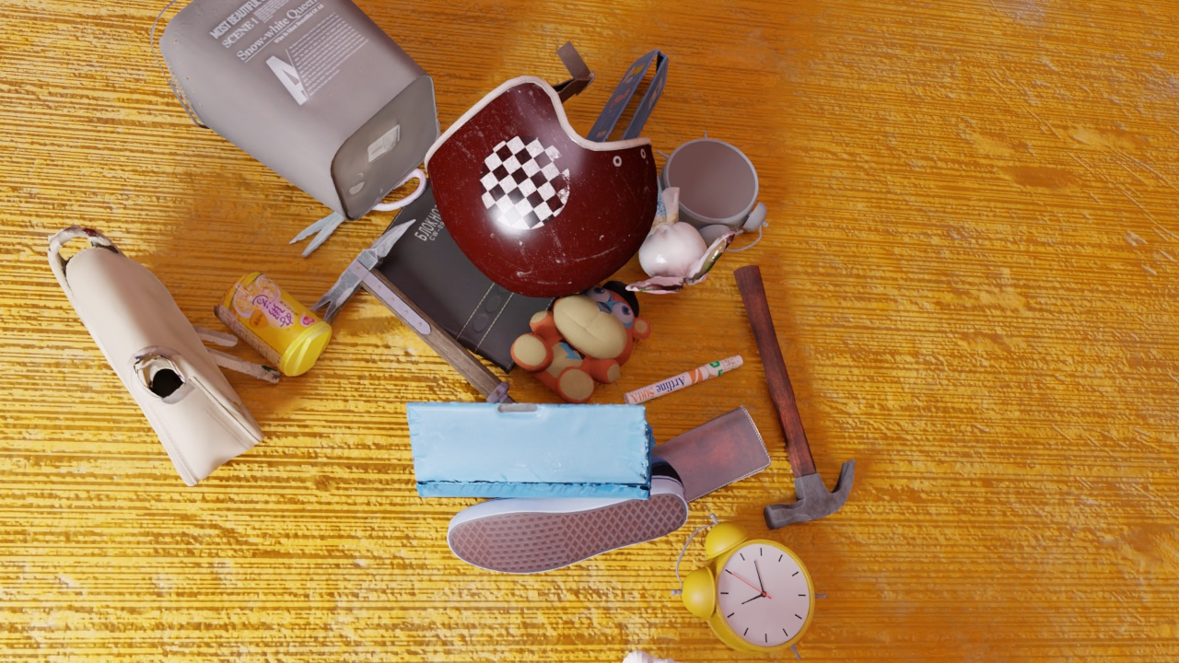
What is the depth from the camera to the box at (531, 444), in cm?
81.9
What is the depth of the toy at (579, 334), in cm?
91.8
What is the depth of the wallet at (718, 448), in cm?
91.0
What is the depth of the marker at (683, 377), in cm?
95.7
